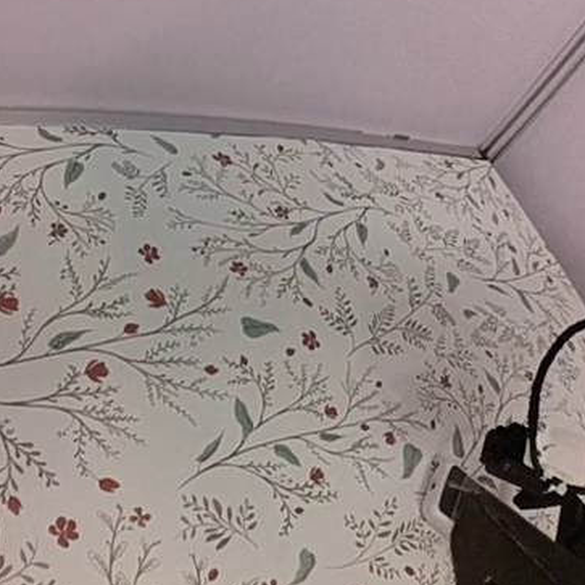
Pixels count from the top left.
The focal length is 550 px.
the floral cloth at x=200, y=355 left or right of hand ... left
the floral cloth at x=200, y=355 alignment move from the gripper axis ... left by 0.016 metres / down by 0.137 metres
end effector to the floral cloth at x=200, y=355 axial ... 0.250 metres
